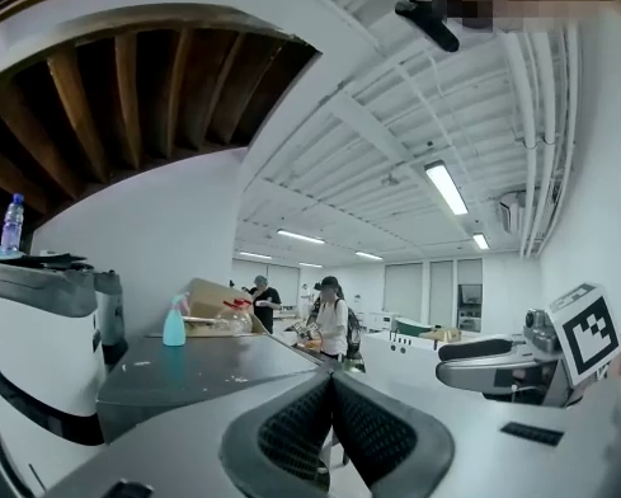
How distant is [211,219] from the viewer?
1889mm

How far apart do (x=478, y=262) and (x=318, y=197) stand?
4.60 m

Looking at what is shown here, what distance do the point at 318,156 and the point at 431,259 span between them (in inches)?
178.14

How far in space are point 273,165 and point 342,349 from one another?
232.1 cm

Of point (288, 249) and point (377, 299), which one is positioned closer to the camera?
point (377, 299)

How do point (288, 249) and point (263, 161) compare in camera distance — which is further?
point (288, 249)

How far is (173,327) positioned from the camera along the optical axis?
59.4 centimetres

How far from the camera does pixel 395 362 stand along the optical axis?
271.7 centimetres

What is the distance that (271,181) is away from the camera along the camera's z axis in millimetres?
2813

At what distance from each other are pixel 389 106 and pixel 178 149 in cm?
182.7

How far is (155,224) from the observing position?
56.35 inches

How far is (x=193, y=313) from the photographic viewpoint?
1.31m

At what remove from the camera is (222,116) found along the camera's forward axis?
4.615 feet

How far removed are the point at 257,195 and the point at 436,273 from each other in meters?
4.93

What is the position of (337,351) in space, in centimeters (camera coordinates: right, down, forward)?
(23.5, 94.4, 159.9)

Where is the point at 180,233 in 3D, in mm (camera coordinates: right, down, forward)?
(-1171, -170, 1609)

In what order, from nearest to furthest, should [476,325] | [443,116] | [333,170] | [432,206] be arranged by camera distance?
[443,116], [333,170], [432,206], [476,325]

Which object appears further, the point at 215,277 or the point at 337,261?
the point at 337,261

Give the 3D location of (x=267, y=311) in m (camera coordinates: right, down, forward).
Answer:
(-0.665, 0.934, 2.771)

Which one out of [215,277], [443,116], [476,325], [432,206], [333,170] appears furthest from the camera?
[476,325]

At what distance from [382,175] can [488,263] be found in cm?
417.7

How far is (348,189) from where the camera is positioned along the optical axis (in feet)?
9.34

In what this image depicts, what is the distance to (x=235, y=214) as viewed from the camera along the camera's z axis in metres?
2.24
